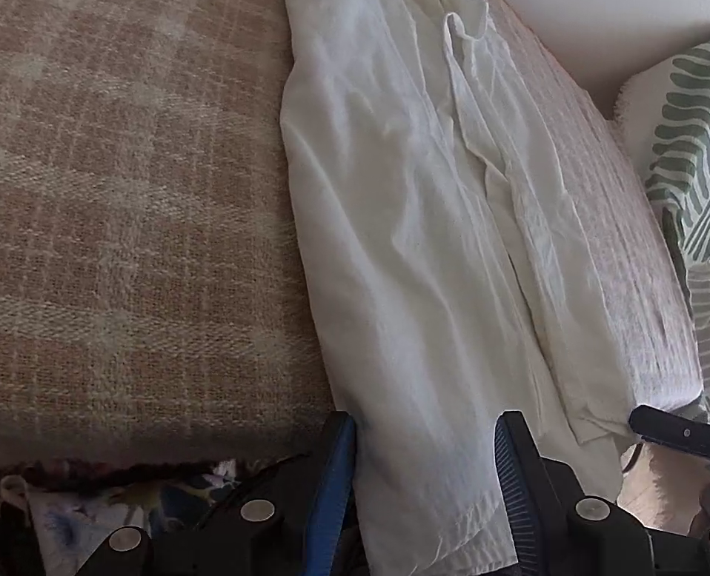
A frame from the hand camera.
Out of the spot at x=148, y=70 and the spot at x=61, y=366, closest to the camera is the spot at x=61, y=366.
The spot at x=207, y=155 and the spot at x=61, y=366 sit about 8.6 centimeters from each other.
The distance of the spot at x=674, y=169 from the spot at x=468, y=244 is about 86.7 centimeters.
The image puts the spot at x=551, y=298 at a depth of 24.6 centimeters.
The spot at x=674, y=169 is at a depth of 76.1 centimeters.
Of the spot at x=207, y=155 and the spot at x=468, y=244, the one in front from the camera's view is the spot at x=207, y=155.
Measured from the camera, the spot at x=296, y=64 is 18.0 centimeters away.
